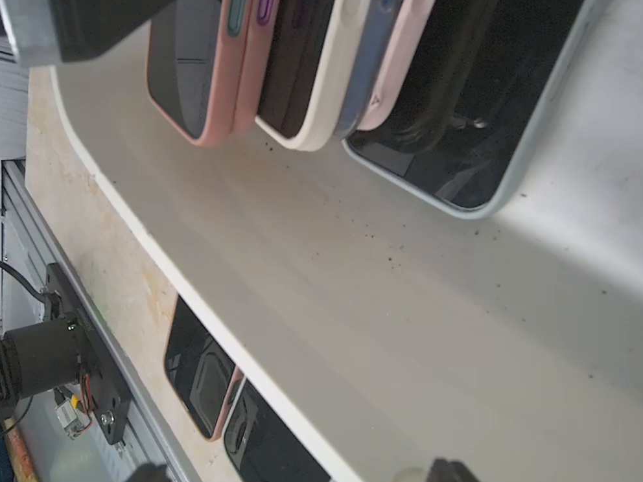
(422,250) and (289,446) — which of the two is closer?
(422,250)

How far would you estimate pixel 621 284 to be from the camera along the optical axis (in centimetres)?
13.6

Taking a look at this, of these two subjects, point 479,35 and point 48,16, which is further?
point 479,35

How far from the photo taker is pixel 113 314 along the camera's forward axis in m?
0.39

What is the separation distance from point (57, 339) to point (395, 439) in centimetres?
38.7

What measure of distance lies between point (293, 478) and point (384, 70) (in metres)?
0.19

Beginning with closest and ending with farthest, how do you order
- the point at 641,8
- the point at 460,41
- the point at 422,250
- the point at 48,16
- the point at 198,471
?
the point at 48,16, the point at 641,8, the point at 460,41, the point at 422,250, the point at 198,471

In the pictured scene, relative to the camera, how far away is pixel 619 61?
126mm

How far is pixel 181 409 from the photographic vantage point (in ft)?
1.07

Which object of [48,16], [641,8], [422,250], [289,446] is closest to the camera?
[48,16]

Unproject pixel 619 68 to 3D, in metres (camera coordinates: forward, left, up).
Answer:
(0.126, -0.085, 0.046)

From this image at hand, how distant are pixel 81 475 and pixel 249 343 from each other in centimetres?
47.9

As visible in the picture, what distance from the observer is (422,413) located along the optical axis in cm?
13.3

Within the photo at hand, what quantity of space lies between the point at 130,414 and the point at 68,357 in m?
0.08

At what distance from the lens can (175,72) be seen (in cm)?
16.4

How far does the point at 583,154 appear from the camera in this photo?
136mm

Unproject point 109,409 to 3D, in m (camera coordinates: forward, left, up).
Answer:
(0.392, 0.192, -0.140)

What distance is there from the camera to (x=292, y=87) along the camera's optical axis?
0.15 meters

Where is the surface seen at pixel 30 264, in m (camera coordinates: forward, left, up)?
(0.523, 0.360, -0.026)

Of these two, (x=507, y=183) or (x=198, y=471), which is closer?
(x=507, y=183)

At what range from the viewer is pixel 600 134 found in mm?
132

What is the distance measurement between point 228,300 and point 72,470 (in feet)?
1.62

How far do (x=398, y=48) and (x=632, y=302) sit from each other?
0.10m
